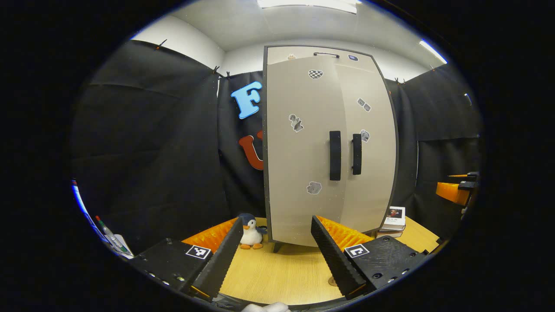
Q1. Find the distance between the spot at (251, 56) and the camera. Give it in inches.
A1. About 45 in

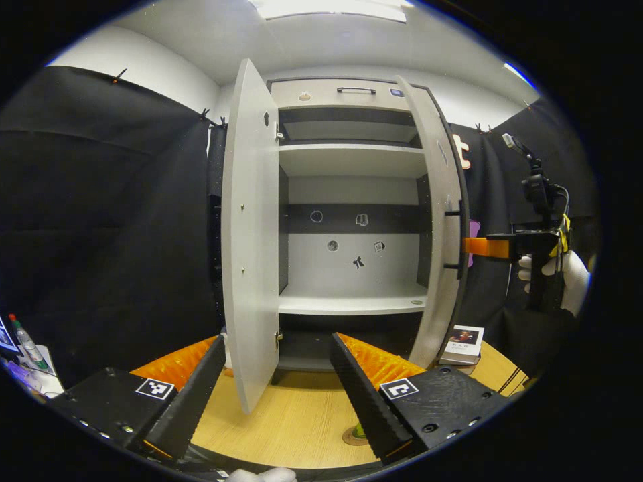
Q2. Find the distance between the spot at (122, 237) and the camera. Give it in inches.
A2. About 21 in

